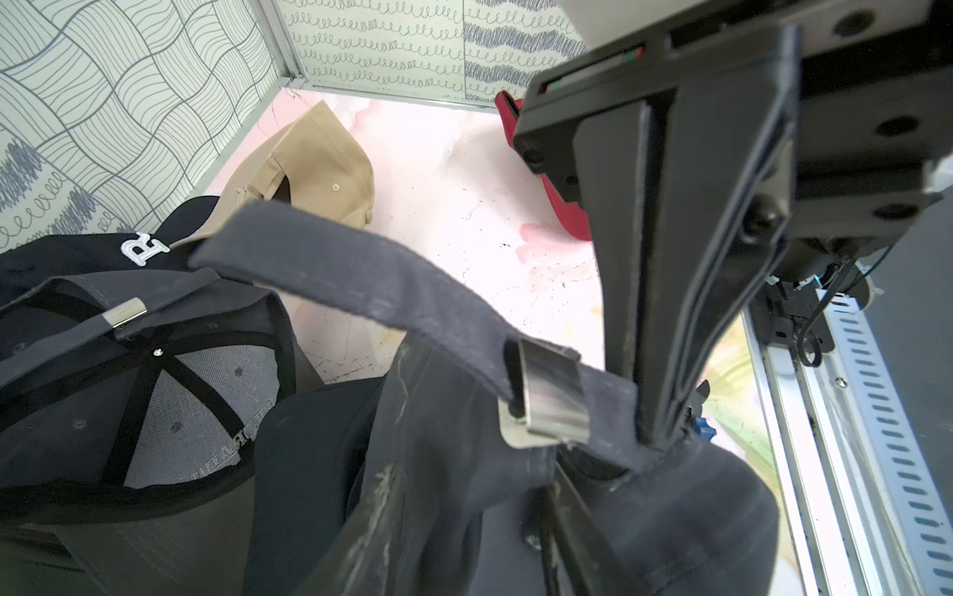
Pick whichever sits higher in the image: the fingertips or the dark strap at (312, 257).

The dark strap at (312, 257).

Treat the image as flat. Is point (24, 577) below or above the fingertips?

Below.

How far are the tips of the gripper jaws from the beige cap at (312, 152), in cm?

Approximately 41.7 cm.

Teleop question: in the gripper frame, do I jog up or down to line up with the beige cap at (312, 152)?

Up.

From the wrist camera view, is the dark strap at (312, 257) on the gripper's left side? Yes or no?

Yes.

